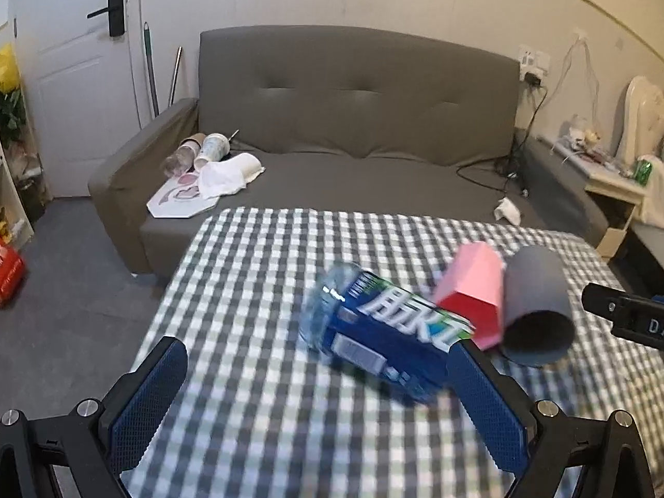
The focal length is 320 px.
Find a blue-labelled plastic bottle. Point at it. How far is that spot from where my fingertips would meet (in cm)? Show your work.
Where the fingertips would meet: at (316, 333), depth: about 13.1 cm
Blue-labelled plastic bottle: at (358, 317), depth: about 19.7 cm
Ahead = object depth - fingertip depth = 19.7 - 13.1 = 6.6 cm
Right of the fingertips: about 2.7 cm
Down from the fingertips: about 0.7 cm
Distance = sqrt(ahead^2 + right^2 + down^2) = sqrt(6.6^2 + 2.7^2 + 0.7^2) = 7.2 cm
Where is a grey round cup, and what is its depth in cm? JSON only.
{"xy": [539, 329], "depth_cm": 23.5}
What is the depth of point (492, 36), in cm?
86.3
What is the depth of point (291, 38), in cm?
88.4
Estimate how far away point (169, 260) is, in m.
0.80
